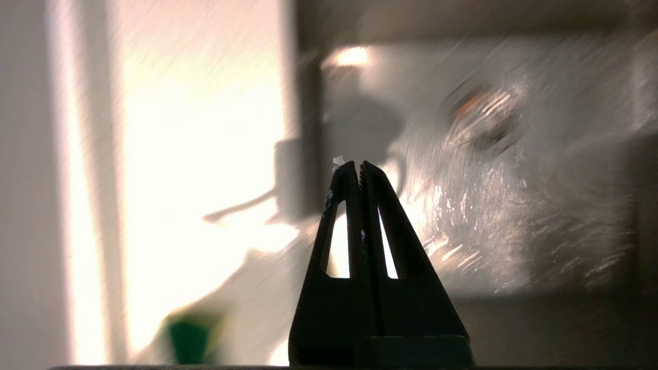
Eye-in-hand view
> Report the depth value at the spot at pixel (302, 255).
32 cm
> Relative to the camera, is the spot at pixel (593, 71) nearer than the spot at pixel (102, 312)? Return a boolean.
false
> How far away from the viewer does the spot at pixel (296, 139) sit?
31 cm
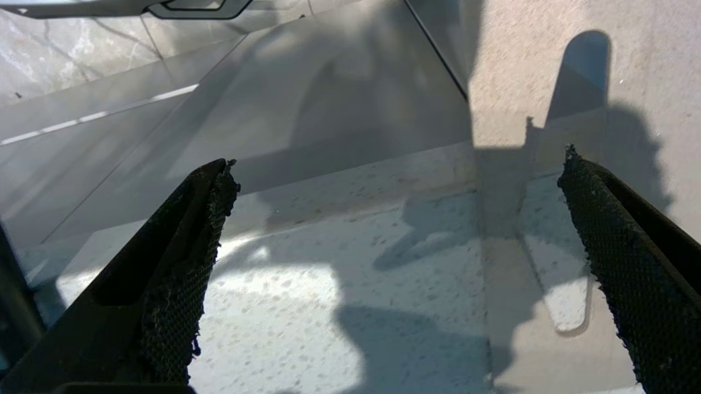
> Report the depth value at the spot at pixel (558, 89).
14 cm
> Relative to the camera, is the spot at pixel (308, 17) nearer than the spot at pixel (389, 277)? Return a boolean.
false
> How far away from the viewer does the spot at pixel (34, 95) sit?
95 cm
